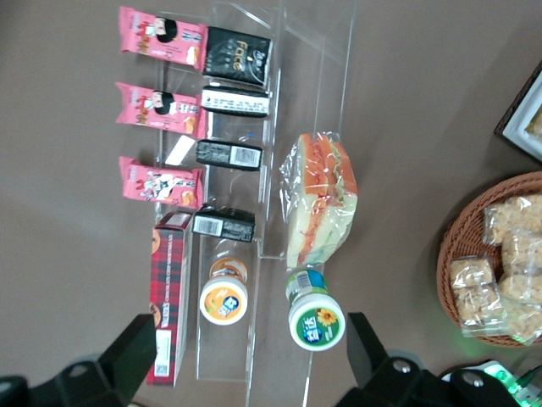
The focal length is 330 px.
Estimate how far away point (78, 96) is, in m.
0.481
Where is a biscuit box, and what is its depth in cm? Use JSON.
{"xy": [170, 266], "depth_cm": 42.4}
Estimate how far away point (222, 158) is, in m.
0.364
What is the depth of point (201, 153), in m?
0.361
